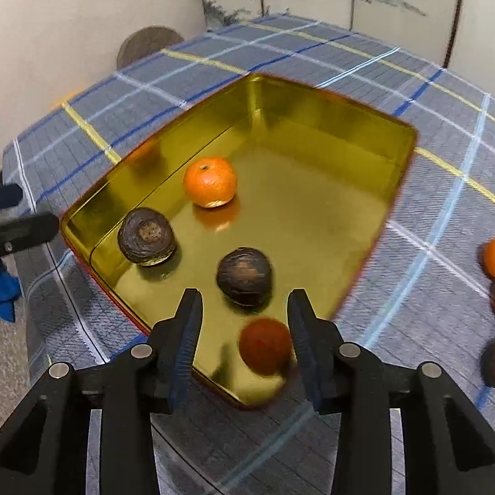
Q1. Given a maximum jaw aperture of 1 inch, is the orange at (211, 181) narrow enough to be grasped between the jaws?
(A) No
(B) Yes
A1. A

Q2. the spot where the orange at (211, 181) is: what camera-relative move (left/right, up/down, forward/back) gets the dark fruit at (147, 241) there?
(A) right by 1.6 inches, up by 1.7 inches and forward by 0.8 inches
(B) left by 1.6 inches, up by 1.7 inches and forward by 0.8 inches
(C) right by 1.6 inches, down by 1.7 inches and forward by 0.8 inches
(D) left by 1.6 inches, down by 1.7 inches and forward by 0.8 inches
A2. A

